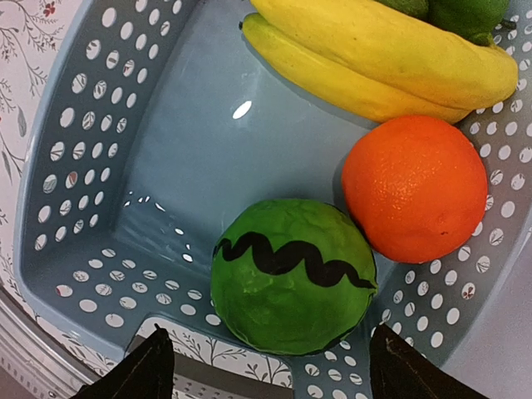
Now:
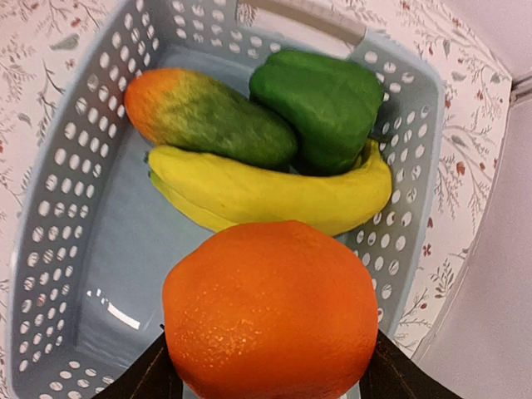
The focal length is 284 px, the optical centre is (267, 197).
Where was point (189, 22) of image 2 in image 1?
out of view
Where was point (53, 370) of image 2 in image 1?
[80, 256]
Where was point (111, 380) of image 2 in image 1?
[155, 276]
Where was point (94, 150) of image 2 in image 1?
out of view
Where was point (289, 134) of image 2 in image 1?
out of view
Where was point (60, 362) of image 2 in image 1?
[90, 247]
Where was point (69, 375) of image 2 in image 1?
[100, 264]
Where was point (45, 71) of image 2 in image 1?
out of view
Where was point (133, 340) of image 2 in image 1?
[189, 229]
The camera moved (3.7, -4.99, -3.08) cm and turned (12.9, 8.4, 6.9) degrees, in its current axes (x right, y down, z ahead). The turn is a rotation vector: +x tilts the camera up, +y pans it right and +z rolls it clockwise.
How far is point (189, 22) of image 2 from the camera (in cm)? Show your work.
Same point in image 1: out of view, so can't triangulate
Depth ≈ 17.0 cm
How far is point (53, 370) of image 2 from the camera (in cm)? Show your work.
Same point in image 1: (80, 256)
Lens distortion: too large to triangulate
Depth ≈ 13.4 cm
